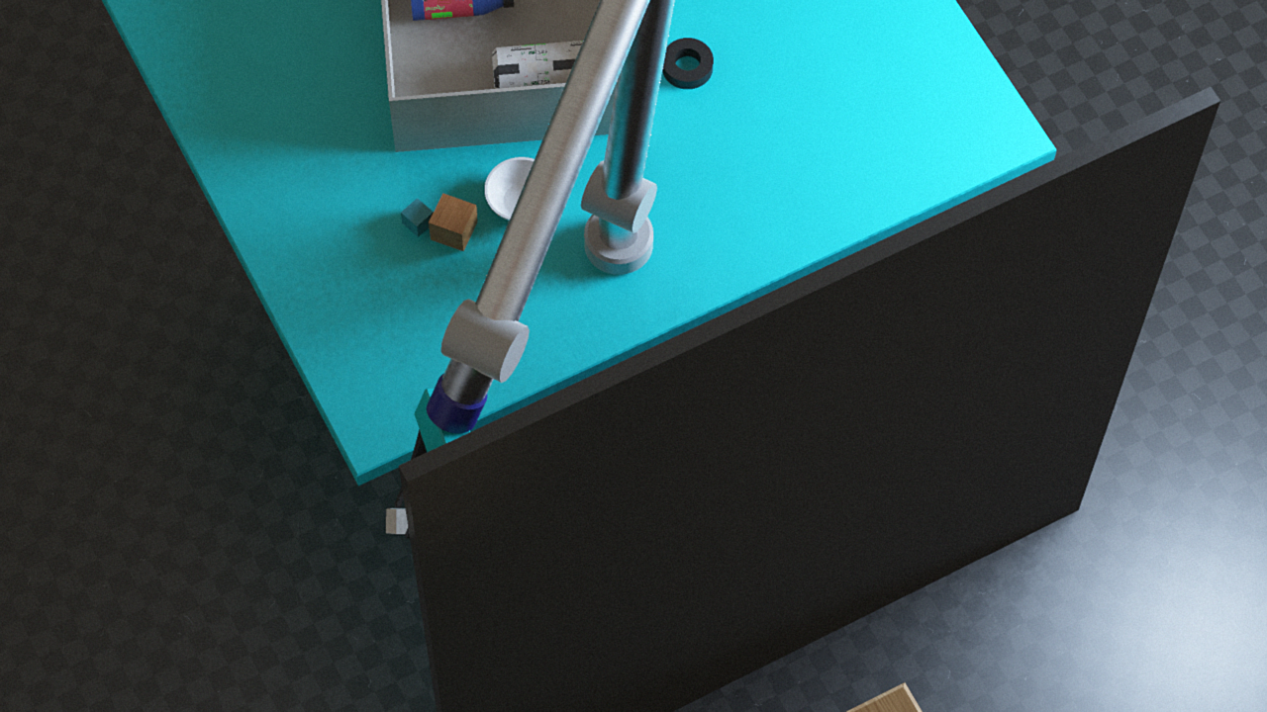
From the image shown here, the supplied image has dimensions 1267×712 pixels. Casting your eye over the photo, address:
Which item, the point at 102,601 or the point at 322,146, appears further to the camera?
the point at 102,601

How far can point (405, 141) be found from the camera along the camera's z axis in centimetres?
364.7

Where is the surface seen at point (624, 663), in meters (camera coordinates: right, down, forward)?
(-0.012, 0.385, 3.799)

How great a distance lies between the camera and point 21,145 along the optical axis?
4446 millimetres

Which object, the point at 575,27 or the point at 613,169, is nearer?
the point at 613,169

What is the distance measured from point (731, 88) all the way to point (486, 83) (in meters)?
0.30

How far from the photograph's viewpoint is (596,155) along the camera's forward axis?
3.67m

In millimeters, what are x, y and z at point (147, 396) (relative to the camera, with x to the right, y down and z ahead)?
(-684, 56, 4267)

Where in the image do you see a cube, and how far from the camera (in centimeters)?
(452, 222), 357.5 centimeters

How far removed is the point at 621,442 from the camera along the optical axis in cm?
319.8

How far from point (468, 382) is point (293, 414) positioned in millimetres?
1236

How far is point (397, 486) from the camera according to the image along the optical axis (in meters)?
4.21

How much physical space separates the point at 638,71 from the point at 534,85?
1.209ft

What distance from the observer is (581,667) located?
12.247 feet

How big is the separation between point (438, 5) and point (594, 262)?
15.48 inches

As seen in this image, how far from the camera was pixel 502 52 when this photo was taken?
365.5 centimetres

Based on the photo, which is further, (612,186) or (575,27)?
(575,27)

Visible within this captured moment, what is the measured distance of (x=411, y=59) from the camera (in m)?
3.72
